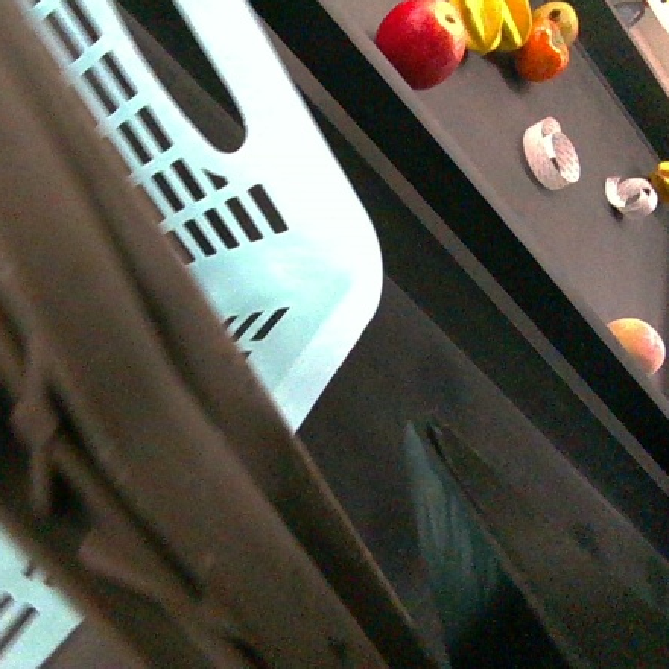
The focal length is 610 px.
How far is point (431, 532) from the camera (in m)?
0.090
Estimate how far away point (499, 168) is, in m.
0.791
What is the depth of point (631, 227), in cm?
105.0
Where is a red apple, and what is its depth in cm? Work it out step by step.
Location: (420, 37)
Opposite edges: (397, 4), (452, 71)
Apparent size = √((452 - 397)² + (71 - 4)²) = 87 px
Physical size ≈ 9.3 cm
Distance = focal length · physical size / apparent size = 610 · 9.3 / 87 = 65.2 cm
